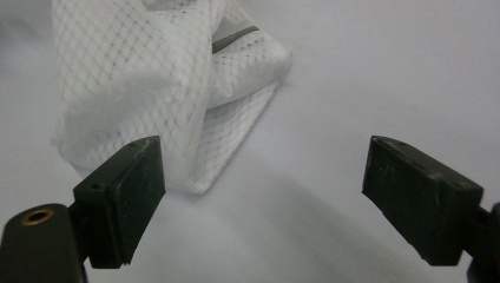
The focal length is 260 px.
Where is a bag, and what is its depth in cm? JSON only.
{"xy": [159, 89], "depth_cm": 14.0}
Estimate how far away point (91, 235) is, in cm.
6.4
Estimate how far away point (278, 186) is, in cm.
15.1
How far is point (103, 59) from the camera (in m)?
0.141
